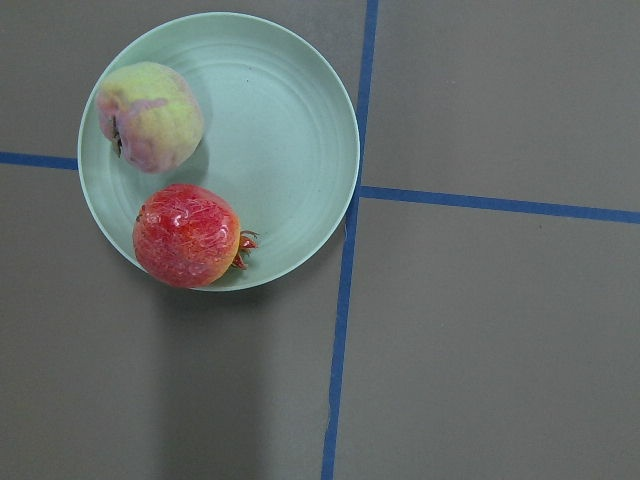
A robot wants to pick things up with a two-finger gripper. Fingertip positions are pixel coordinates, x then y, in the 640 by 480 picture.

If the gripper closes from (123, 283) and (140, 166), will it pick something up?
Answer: No

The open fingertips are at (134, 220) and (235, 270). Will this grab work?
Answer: Yes

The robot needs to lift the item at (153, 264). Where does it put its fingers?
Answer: [[177, 294], [202, 179]]

